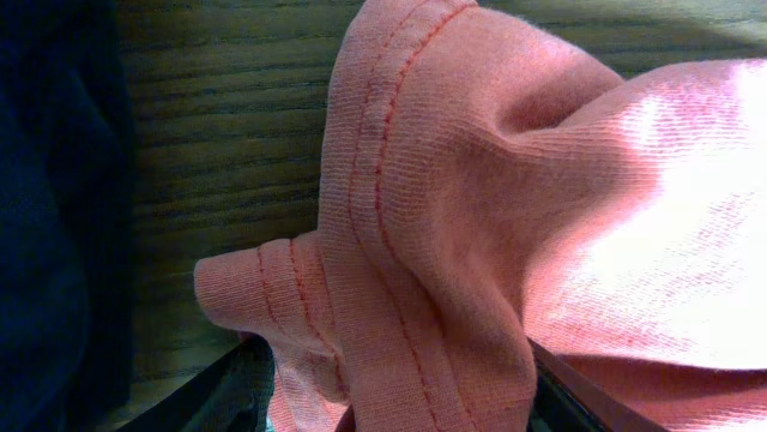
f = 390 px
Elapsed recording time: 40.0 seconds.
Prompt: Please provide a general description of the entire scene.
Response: A close-up view shows a crumpled pink fabric item with stitched hems lying on a dark, wood-grained surface. Black gripper fingers are visible at the bottom edge, and a dark fabric-like area occupies the left side. Bright light overexposes part of the fabric on the right.

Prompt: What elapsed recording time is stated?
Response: The stated elapsed recording time is 40.0 seconds.

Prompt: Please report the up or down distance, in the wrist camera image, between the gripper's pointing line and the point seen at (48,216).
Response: Up by 47 millimetres

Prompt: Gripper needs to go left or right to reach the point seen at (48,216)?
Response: Left

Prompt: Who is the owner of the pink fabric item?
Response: The owner of the item cannot be determined from the photo.

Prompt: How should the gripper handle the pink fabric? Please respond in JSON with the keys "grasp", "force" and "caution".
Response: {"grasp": "pinch a raised fold of the fabric between the fingers", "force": "gentle but firm enough to prevent slipping", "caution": "avoid pulling sharply on the stitched seams"}

